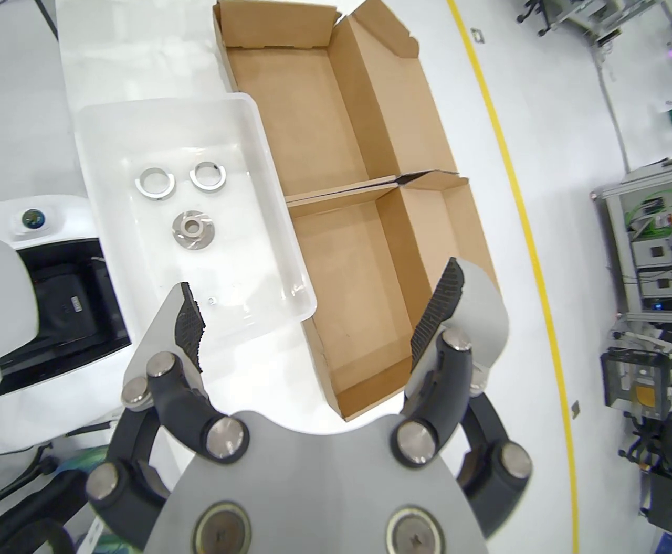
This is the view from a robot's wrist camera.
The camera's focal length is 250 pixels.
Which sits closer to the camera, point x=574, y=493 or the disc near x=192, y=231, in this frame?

the disc near x=192, y=231

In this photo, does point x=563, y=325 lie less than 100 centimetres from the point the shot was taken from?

no

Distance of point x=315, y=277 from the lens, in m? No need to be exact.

~0.42 metres

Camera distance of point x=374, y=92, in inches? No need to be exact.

~17 inches

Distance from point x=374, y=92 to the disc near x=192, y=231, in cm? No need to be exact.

~39 centimetres

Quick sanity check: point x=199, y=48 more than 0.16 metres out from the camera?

yes

